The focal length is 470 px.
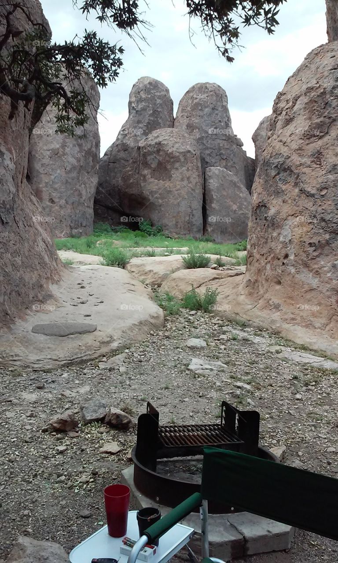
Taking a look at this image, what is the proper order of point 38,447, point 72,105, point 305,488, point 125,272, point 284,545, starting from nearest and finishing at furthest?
point 305,488 → point 284,545 → point 38,447 → point 72,105 → point 125,272

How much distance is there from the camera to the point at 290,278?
274 inches

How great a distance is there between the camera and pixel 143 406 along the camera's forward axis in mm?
4531

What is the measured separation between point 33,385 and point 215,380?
195 cm

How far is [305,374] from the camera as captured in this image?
551 cm

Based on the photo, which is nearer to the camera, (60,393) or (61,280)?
(60,393)

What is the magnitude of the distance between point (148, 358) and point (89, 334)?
33.5 inches

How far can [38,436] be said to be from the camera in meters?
3.77

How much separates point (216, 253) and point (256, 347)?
5.84 meters

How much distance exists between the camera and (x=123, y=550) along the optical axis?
1.91 metres

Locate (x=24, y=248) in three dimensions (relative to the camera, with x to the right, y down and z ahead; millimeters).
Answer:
(-2031, -468, 6617)

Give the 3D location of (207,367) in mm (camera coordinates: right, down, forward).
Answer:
(452, 1016, 5574)

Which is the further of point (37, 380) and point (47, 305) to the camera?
point (47, 305)

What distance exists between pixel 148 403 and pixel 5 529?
44.5 inches

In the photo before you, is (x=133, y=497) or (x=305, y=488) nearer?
(x=305, y=488)

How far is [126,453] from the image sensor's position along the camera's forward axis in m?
3.58

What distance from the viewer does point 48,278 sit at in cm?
713

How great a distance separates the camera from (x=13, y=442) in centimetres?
367

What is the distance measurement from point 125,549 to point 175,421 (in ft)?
7.64

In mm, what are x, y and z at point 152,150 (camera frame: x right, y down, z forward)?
(-678, -5394, 19281)

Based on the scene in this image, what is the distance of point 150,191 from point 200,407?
51.9 ft

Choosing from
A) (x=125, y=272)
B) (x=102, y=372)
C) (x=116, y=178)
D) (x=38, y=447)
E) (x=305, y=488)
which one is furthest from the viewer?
(x=116, y=178)

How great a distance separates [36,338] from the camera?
571 centimetres
